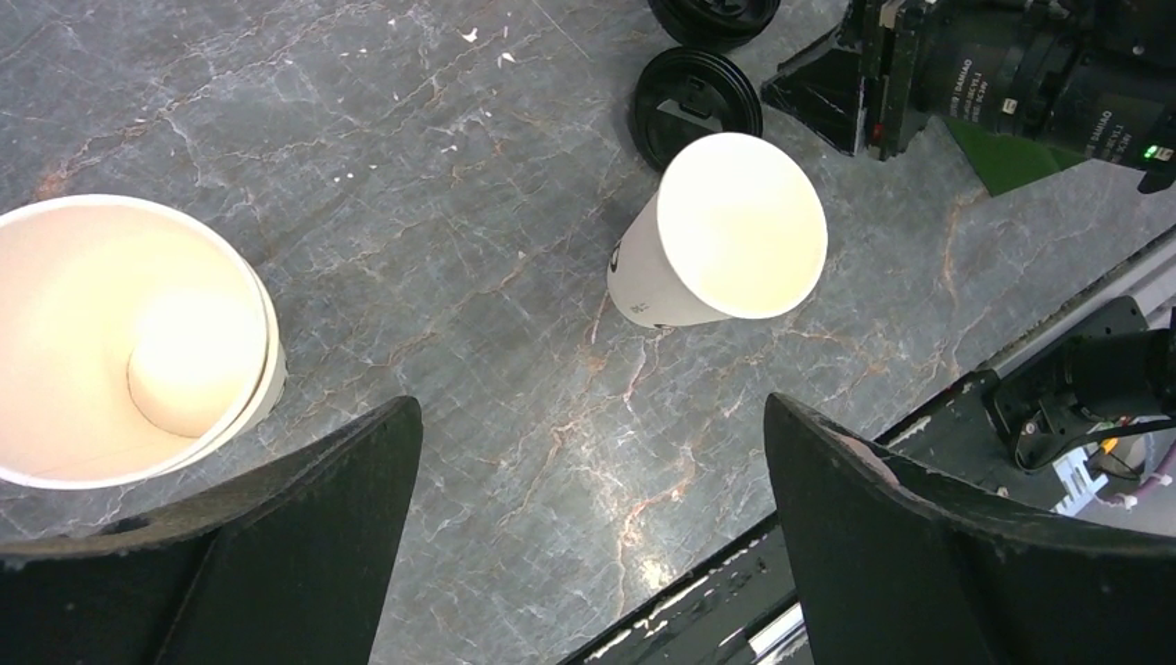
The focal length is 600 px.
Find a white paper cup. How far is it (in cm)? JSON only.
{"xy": [724, 243], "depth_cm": 27.7}
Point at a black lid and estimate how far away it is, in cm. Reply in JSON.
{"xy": [696, 100], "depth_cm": 39.6}
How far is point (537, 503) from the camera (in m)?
0.333
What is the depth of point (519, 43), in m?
0.376
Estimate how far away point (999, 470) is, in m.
0.438
